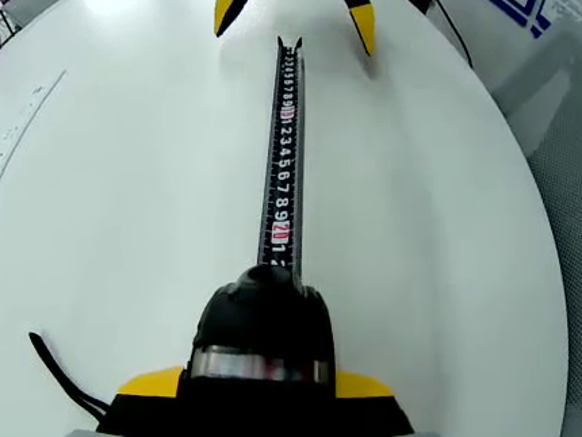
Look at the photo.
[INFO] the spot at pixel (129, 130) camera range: 0.207m
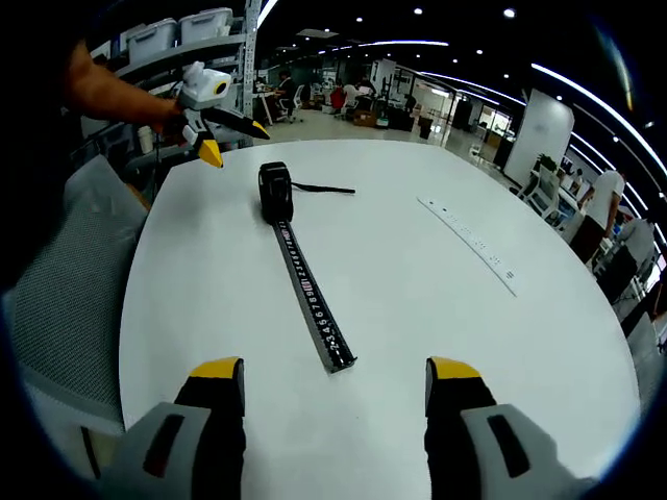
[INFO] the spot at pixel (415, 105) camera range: 4.326m
